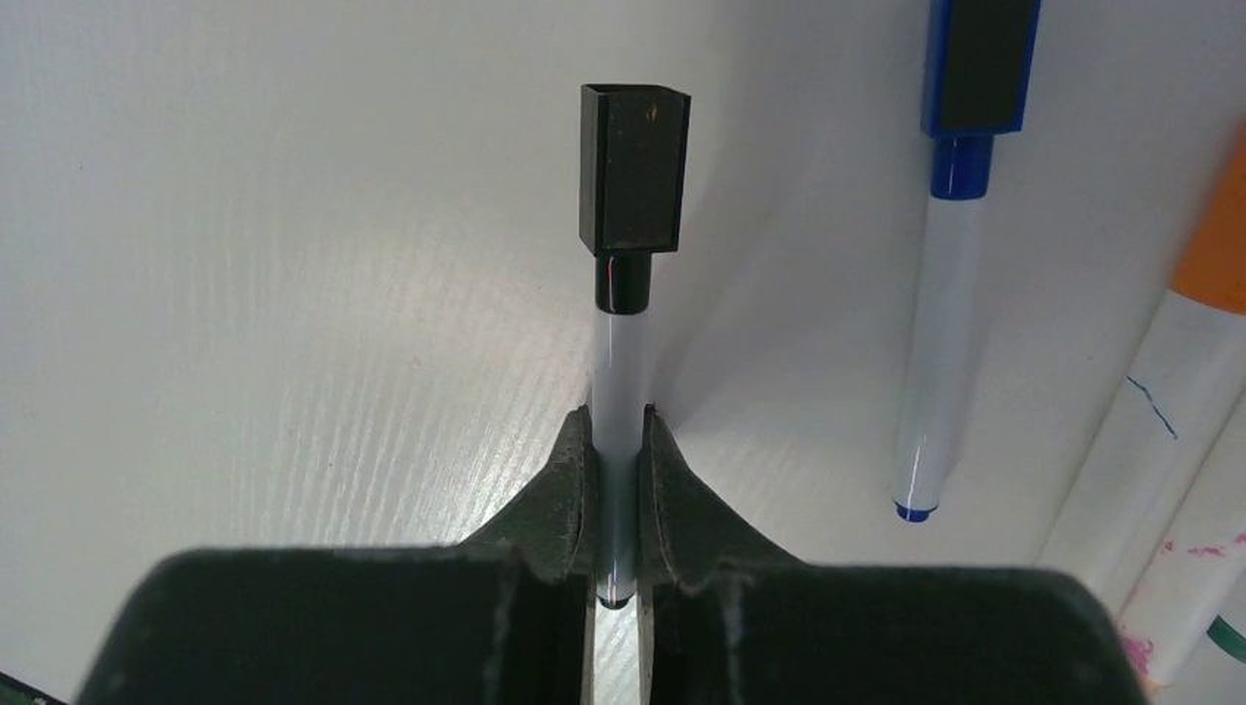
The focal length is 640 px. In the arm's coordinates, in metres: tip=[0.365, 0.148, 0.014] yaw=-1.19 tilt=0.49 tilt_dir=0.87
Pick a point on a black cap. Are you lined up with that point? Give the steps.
Black cap: pixel (634, 116)
Spot straight below the gripper: (623, 419)
Offset right in the picture ≈ 0.011 m
Offset up in the picture ≈ 0.072 m
Picture right, in the arm's axes = (cos(yaw), sin(yaw)) = (cos(-1.19), sin(-1.19)) = (0.372, -0.928)
Picture up, in the arm's axes = (-sin(yaw), cos(yaw)) = (0.928, 0.372)
Move = offset right × picture right + offset up × picture up = 0.011 × (0.372, -0.928) + 0.072 × (0.928, 0.372) = (0.071, 0.017) m
New position = tip + move = (0.365, 0.148) + (0.071, 0.017) = (0.436, 0.165) m
Distance to move = √(0.071² + 0.017²) = 0.073 m
Lined up (within 0.02 m)? 0.073 ≥ 0.02, so no
